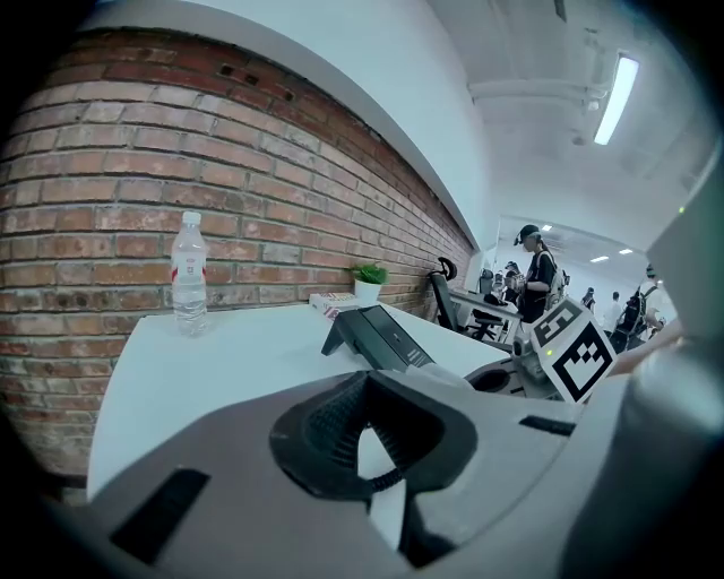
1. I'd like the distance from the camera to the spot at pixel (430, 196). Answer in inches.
roughly 39.9 inches
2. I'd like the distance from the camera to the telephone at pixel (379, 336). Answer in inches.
roughly 10.7 inches
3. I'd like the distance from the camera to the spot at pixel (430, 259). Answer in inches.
roughly 49.1 inches
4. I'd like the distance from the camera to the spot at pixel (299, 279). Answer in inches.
roughly 20.6 inches
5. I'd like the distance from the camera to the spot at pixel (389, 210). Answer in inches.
roughly 29.8 inches
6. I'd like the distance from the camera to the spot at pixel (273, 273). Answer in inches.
roughly 17.9 inches
